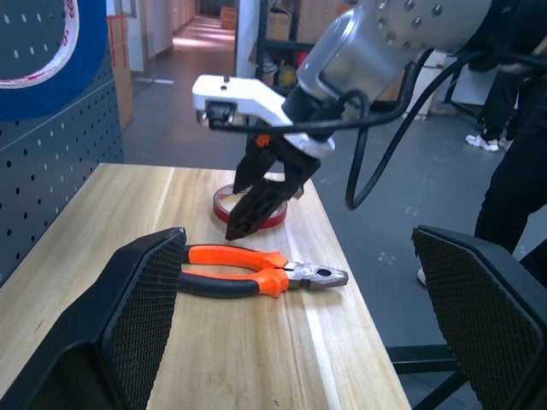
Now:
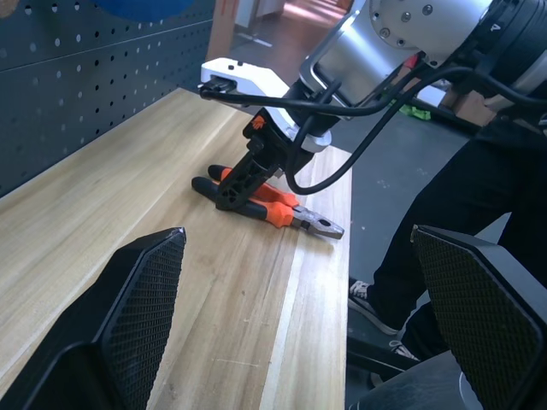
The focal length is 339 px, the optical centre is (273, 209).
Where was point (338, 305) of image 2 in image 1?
[381, 364]
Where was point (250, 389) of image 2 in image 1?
out of view
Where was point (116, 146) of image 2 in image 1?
[49, 265]
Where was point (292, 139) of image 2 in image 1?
moved
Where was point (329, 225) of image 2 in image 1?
[329, 273]
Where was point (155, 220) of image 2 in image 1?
hidden
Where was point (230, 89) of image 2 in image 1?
moved
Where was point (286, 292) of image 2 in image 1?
[322, 376]
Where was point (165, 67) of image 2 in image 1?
[78, 147]
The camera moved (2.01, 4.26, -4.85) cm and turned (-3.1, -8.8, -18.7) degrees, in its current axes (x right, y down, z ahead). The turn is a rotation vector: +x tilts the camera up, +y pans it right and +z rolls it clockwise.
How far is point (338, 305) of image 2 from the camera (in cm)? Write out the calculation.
Match in image 1: (381, 364)
Lens distortion: small
Corrected for the turn = (381, 364) rotated by (3.1, 8.8, 18.7) degrees = (382, 385)
Parallax in y = 385 - 305 = 80 px
Pixels from centre = 385 - 209 = 176 px
Depth = (focal length * move down - pixels from centre * move ahead) / parallax = (339 * 4.26 - 176 * (-4.85)) / 80 = (1444.14 - (-853.6)) / 80 = 2297.74 / 80 = 28.7 cm
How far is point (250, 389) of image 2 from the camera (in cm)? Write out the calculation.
Match in image 1: out of view, so can't triangulate
Depth ≈ 20.8 cm
